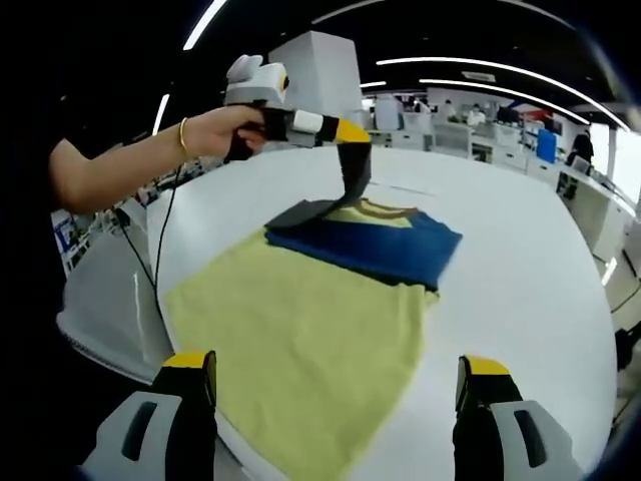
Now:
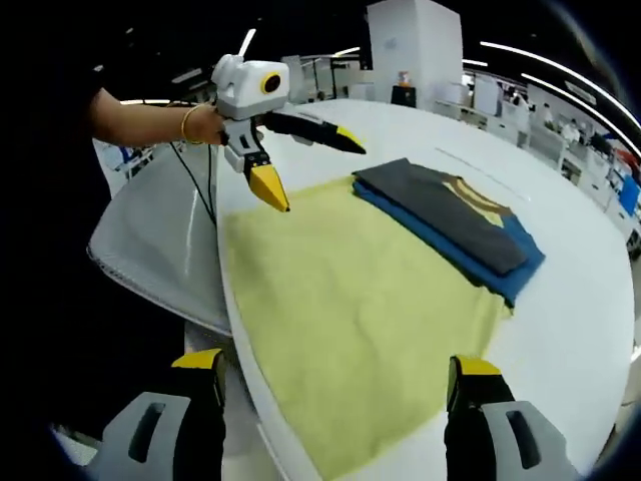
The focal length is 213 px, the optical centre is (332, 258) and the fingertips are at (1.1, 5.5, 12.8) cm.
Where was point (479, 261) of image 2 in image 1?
[391, 264]
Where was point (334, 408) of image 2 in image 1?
[294, 428]
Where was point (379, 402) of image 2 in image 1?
[334, 413]
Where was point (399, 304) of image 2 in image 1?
[325, 324]
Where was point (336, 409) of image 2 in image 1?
[297, 428]
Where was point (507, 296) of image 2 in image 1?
[427, 282]
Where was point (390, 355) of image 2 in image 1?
[331, 369]
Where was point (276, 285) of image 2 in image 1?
[216, 338]
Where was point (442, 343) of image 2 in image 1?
[375, 344]
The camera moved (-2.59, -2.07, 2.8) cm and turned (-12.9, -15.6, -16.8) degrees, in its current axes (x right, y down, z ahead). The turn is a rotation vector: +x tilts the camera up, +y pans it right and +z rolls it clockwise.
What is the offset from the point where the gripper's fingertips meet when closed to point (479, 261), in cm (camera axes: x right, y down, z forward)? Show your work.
Match in image 1: (391, 264)
Lens distortion: noticeable, but triangulation still works here
Without the rotation = (391, 264) rotated by (12.9, 15.6, 16.8) degrees = (463, 242)
Disparity in y = 242 - 261 = -19 px
Pixels from centre = 242 - 258 = -16 px
Depth = (focal length · move down - pixels from centre · move ahead) / disparity = (213 · (-2.07) - (-16) · 2.8) / (-19) = (-440.91 - (-44.8)) / (-19) = -396.11 / (-19) = 20.8 cm
Right of the camera ≈ 17.3 cm
Down from the camera ≈ 0.3 cm
Offset = (right, down, depth) - fingertips = (17.3, 0.3, 20.8) - (1.1, 5.5, 12.8) = (16.2, -5.2, 8.0) cm
Between the fingers? no
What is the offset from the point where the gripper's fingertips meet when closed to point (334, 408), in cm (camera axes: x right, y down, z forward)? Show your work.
Match in image 1: (294, 428)
Lens distortion: too large to triangulate
Estimated depth ≈ 13.8 cm
Right of the camera ≈ 0.1 cm
Down from the camera ≈ 11.9 cm
Offset = (right, down, depth) - fingertips = (0.1, 11.9, 13.8) - (1.1, 5.5, 12.8) = (-1.0, 6.4, 1.0) cm
Between the fingers? no
